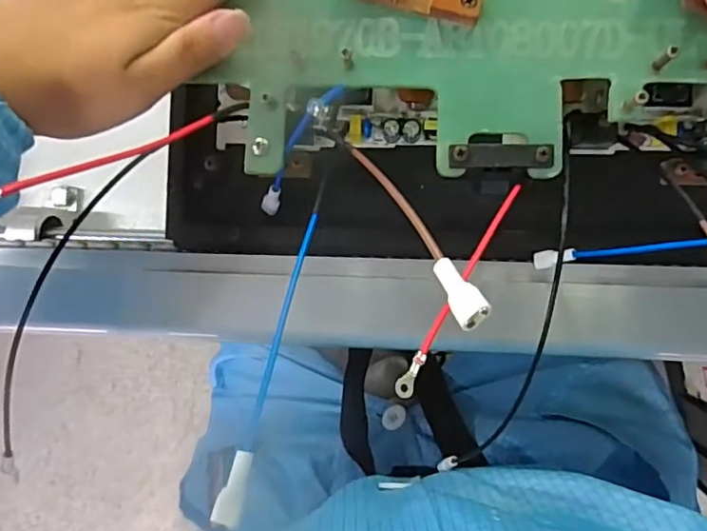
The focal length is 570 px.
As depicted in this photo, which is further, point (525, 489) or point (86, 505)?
point (86, 505)

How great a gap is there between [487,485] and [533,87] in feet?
0.707

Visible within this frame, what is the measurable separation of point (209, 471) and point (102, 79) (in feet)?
1.238

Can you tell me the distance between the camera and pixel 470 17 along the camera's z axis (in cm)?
24.5

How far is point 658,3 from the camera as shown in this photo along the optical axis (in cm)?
24.7

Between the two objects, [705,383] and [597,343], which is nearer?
[597,343]

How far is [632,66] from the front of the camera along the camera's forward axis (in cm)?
24.8

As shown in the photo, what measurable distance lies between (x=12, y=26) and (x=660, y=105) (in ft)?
0.966

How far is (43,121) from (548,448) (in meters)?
0.364

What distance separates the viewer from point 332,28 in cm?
26.0

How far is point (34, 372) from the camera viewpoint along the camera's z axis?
1.125 meters

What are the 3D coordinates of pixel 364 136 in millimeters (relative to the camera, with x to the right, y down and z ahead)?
(6, -70, 306)

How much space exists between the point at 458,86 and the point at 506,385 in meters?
0.274

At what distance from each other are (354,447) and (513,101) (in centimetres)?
26.3

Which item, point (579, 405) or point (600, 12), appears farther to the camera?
point (579, 405)

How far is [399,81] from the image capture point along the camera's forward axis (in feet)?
0.844

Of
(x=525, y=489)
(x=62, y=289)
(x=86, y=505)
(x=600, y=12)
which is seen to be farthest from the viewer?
(x=86, y=505)

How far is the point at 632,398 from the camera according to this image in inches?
18.05

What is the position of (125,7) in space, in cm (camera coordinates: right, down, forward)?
(-9.6, -10.9, 24.2)

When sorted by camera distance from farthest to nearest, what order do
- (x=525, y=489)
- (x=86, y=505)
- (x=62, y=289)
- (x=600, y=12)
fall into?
(x=86, y=505), (x=62, y=289), (x=525, y=489), (x=600, y=12)

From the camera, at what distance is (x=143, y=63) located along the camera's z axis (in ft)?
0.768

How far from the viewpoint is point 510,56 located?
9.97 inches

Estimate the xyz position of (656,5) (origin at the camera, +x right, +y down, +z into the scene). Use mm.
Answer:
(135, -116, 248)
